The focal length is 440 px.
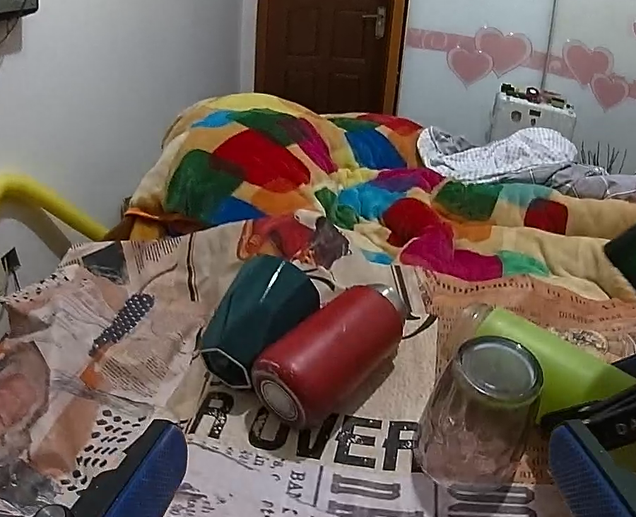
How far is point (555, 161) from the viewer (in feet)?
2.831

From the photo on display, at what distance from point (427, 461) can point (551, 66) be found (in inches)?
84.10

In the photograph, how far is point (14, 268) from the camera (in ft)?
3.592

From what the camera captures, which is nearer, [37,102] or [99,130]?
[37,102]

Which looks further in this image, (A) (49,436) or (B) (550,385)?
(A) (49,436)

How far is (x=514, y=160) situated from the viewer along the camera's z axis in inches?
36.78

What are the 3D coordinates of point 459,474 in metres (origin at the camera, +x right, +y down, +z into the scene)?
(0.083, 0.128, 0.227)

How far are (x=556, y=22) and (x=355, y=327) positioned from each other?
2.114 meters

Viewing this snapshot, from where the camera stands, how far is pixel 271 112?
88.5cm

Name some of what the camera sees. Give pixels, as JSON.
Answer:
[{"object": "glass", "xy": [473, 419]}]

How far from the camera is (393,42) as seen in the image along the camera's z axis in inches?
73.58

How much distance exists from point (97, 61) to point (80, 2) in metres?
0.250

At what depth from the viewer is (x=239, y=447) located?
26.8cm

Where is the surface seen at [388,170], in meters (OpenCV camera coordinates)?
(0.149, -0.193, 0.923)

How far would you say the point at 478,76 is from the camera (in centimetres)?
188.7

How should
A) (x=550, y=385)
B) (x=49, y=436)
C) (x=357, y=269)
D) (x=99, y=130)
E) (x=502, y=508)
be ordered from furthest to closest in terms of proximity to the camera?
1. (x=99, y=130)
2. (x=357, y=269)
3. (x=49, y=436)
4. (x=550, y=385)
5. (x=502, y=508)

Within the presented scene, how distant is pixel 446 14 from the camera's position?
5.858ft

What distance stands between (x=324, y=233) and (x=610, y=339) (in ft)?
1.177
